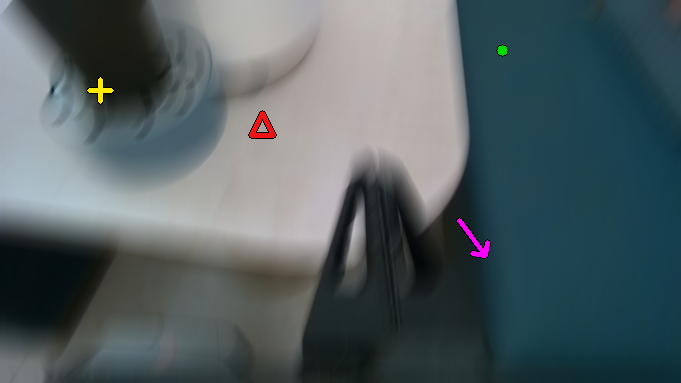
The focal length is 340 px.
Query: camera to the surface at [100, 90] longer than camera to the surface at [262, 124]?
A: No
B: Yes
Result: A
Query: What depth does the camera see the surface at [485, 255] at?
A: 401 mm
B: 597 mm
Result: B
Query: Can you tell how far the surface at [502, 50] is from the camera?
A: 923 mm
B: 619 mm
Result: A
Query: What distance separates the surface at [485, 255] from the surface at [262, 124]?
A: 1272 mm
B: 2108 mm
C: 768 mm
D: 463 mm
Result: D
